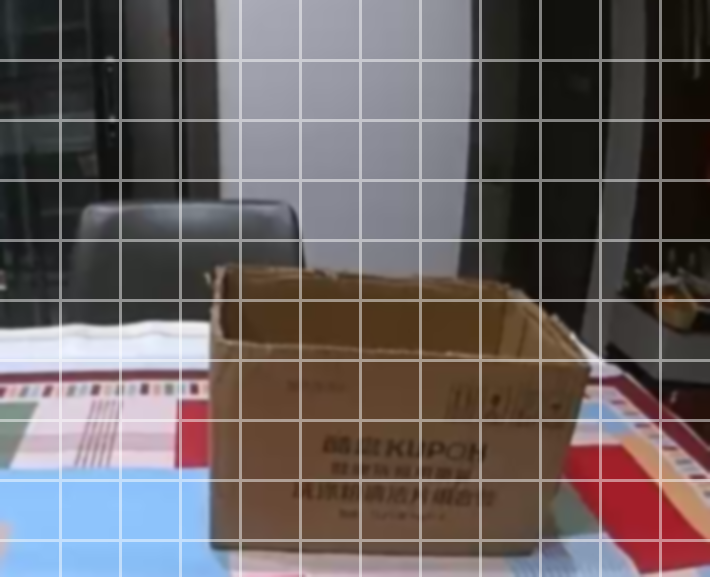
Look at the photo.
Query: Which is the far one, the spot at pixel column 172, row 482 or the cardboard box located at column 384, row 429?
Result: the spot at pixel column 172, row 482
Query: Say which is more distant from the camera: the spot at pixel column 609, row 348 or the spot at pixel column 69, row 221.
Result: the spot at pixel column 609, row 348
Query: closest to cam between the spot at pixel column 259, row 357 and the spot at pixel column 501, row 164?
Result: the spot at pixel column 259, row 357
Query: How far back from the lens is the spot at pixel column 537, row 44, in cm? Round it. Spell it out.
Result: three hundred forty-four centimetres
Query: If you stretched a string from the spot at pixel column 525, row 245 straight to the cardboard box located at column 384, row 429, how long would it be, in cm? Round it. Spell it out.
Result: three hundred forty-seven centimetres
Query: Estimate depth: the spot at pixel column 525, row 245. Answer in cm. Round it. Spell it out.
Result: three hundred seventy centimetres
